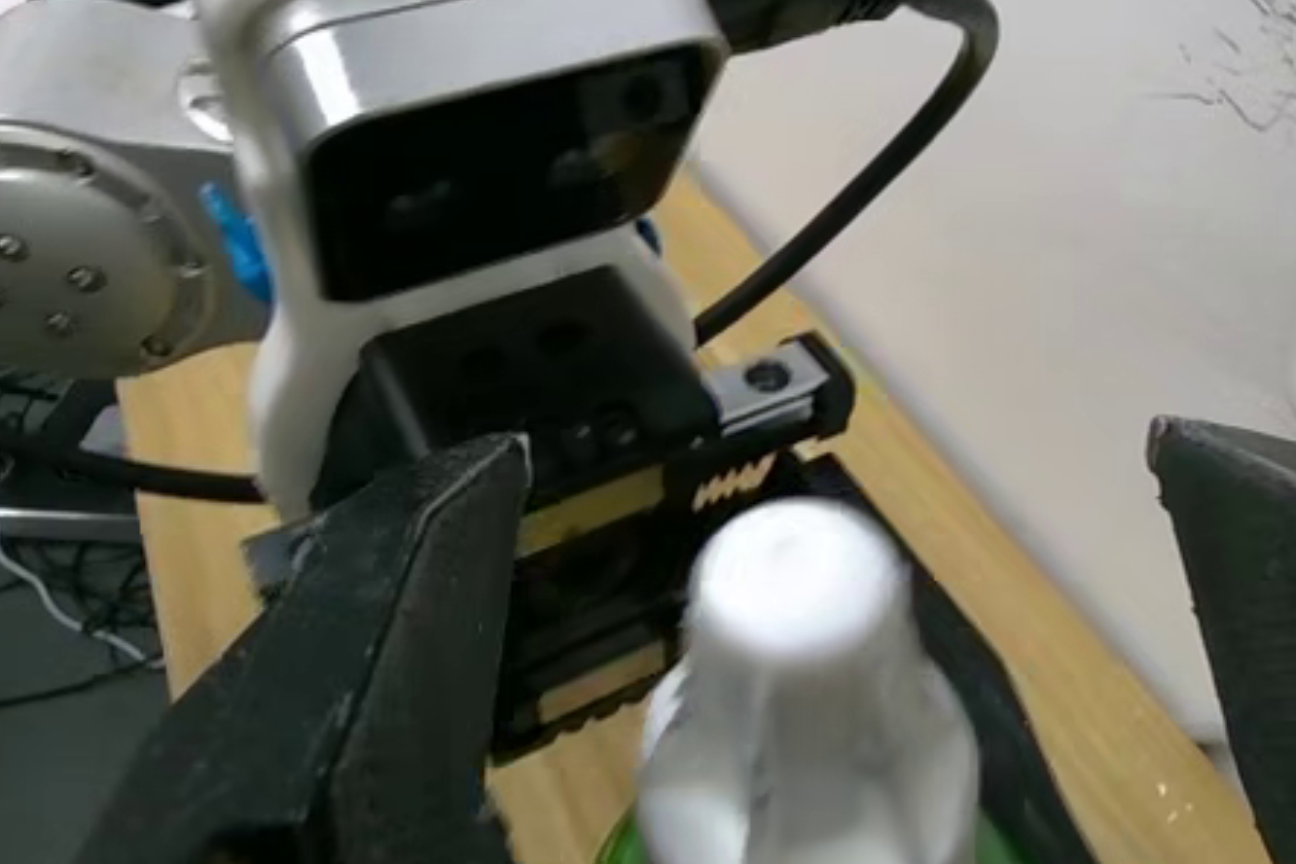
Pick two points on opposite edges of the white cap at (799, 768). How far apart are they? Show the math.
True size: about 2.5 cm
Edge pixels: (645, 762), (977, 775)
Size in the image = sqrt((977 - 645)^2 + (775 - 762)^2) = 332 px
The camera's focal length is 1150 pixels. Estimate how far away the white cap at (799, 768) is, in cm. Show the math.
Depth = focal length * true size / size in the image = 1150 * 2.5 / 332 = 8.7 cm
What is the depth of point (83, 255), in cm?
18.5
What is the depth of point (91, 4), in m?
0.20
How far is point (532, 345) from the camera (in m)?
0.14
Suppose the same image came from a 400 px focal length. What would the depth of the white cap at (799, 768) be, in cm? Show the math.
Depth = focal length * true size / size in the image = 400 * 2.5 / 332 = 3.0 cm
